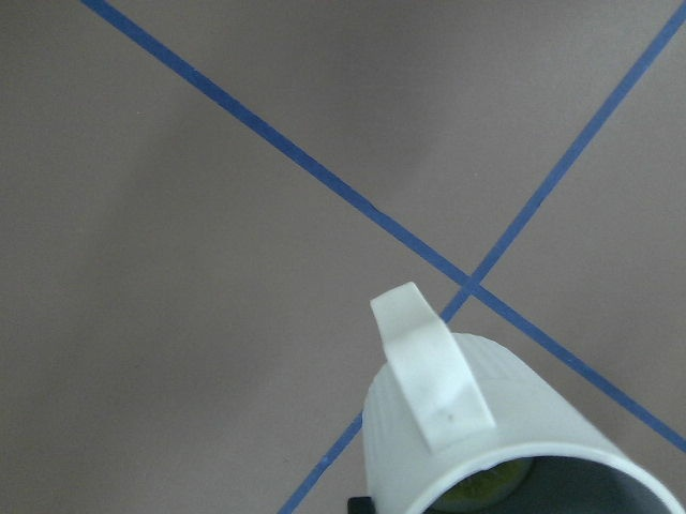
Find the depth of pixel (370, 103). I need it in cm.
35.2

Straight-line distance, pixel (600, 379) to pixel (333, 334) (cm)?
22.4

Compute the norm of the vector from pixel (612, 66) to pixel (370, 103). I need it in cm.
17.8

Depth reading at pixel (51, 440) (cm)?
38.4

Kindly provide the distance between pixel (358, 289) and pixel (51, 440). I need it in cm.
26.4

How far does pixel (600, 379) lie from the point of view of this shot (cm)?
40.9

